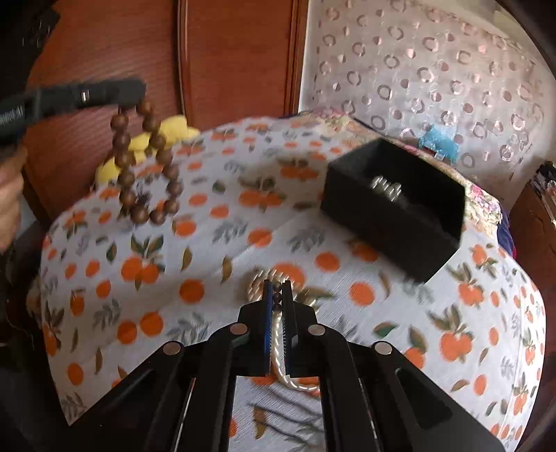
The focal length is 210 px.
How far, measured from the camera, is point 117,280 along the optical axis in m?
0.152

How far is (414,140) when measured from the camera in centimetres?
153.4

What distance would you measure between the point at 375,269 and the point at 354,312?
0.047 m

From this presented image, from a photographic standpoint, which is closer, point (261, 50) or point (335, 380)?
point (335, 380)

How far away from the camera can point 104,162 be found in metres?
0.432

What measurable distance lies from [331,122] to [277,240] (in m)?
1.232

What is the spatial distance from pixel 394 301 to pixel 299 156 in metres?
0.225

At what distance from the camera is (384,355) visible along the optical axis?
0.059 meters

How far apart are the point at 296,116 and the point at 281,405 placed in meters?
1.322

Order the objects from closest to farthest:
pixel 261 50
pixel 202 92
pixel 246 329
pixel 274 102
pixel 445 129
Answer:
pixel 246 329
pixel 202 92
pixel 261 50
pixel 274 102
pixel 445 129

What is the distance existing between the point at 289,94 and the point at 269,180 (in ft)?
4.032

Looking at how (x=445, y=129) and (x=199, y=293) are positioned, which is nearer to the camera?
(x=199, y=293)

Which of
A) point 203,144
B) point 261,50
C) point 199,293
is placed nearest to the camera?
point 199,293

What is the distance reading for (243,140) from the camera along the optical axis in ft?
1.051

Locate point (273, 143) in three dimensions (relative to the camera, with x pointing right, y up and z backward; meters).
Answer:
(-0.005, 0.141, -0.314)

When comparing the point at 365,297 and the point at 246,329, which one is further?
the point at 365,297

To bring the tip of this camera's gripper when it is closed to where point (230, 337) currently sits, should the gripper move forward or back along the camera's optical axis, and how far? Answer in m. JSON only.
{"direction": "back", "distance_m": 0.059}

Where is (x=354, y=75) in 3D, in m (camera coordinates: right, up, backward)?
(0.731, 1.493, -1.508)

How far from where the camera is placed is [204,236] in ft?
0.618

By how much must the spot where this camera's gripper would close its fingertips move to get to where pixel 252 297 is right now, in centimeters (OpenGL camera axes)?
(-1.9, -0.9, -2.1)

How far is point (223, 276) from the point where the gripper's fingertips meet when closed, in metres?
0.055

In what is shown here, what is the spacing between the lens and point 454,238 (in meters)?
0.135

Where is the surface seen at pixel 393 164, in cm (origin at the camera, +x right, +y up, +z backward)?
(14.7, 8.8, -23.0)

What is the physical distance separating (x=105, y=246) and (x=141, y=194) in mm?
84

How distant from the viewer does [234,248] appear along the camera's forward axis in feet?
0.594

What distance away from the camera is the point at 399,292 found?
0.507 feet

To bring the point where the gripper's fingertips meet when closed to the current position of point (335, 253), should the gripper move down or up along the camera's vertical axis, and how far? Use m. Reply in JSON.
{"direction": "up", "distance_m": 0.020}
